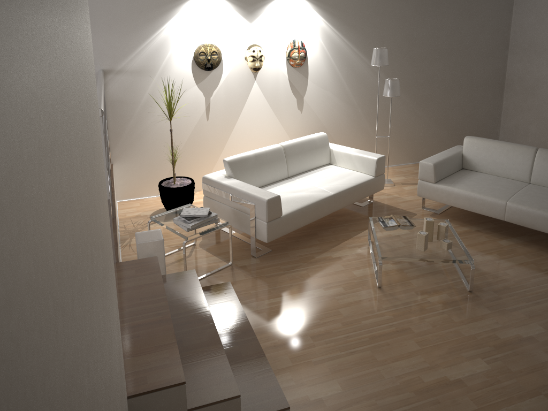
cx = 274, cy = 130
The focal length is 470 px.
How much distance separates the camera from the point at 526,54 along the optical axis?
644cm

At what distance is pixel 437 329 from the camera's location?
3.11 metres

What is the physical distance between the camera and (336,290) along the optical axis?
3561 millimetres

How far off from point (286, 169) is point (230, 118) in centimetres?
111

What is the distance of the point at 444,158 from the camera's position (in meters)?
4.90

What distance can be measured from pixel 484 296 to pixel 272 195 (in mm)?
1774

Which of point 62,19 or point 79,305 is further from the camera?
point 62,19

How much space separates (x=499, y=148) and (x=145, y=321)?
3.93 meters

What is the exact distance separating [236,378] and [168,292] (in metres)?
0.76

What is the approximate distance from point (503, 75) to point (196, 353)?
6045 millimetres

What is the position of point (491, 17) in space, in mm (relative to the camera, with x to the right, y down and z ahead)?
(3016, -1568, 6496)

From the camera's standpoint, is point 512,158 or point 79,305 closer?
point 79,305

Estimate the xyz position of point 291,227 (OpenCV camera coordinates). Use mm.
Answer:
(157, 850, 4098)

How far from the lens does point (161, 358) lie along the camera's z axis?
87.9 inches

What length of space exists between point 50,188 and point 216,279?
360cm

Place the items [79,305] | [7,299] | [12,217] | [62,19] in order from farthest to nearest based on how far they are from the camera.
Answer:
[62,19], [79,305], [12,217], [7,299]

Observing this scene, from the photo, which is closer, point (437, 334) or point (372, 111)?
point (437, 334)

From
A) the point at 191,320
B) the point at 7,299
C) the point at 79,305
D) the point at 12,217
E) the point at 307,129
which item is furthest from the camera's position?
the point at 307,129

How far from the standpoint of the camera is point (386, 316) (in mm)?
3258

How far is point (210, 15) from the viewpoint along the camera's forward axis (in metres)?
5.22

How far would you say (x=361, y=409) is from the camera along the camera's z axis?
2.49m

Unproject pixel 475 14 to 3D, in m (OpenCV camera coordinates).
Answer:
(2.75, -1.58, 6.40)

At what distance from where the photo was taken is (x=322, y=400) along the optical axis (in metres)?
2.54
